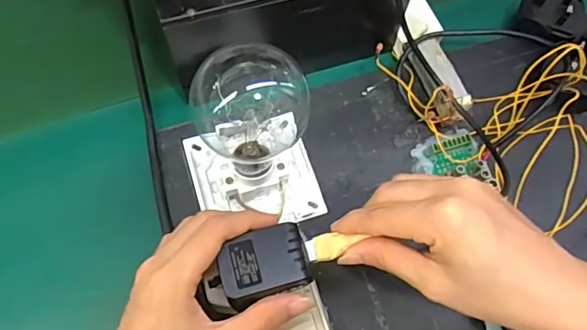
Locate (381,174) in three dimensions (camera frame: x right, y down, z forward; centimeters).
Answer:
(6.8, 0.7, 38.9)

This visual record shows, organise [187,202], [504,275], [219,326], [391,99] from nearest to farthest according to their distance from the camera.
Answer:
[504,275] → [219,326] → [187,202] → [391,99]

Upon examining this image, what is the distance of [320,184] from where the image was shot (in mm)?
382

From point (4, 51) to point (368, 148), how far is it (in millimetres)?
330

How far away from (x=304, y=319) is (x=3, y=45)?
0.36 m

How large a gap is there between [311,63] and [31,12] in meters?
0.26

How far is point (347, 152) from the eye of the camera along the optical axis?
39.6 centimetres

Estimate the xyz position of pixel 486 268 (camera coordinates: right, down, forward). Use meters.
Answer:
(0.089, 0.048, 0.233)

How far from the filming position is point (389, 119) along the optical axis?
40.8 cm

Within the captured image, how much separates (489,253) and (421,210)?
36 millimetres

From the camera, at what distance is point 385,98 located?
0.41 m

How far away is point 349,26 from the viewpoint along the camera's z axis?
1.371ft

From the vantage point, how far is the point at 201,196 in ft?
1.23

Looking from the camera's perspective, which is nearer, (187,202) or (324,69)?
(187,202)

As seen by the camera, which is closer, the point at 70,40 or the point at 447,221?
the point at 447,221

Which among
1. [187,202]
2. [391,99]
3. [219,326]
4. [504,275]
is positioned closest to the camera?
[504,275]

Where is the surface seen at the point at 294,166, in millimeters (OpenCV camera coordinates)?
(1, 1, 385)

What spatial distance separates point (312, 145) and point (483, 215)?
0.588 ft

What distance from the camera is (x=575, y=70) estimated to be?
37.3 centimetres

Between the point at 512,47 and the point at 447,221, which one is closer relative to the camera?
the point at 447,221

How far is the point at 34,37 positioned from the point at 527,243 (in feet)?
1.41

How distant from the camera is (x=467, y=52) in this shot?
43.5 centimetres

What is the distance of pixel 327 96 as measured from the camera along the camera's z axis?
0.41 metres
